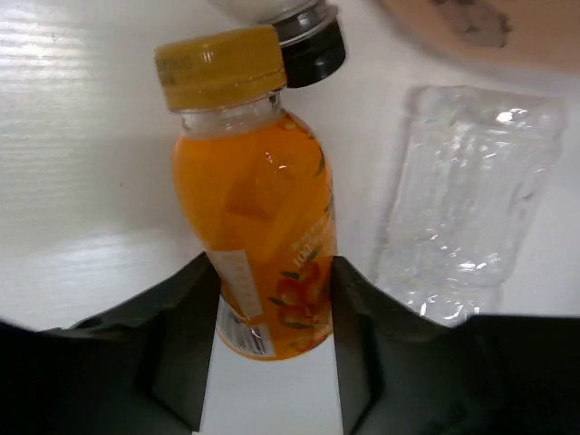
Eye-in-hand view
Question: What about the orange bottle at column 258, row 217, within 3 centimeters of the jaw tips? Yes or no?
Answer: no

